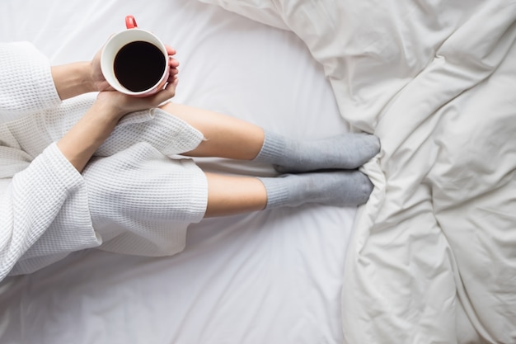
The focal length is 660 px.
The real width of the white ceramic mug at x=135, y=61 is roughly 0.087 m.
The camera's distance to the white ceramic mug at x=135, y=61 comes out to 0.858 m.
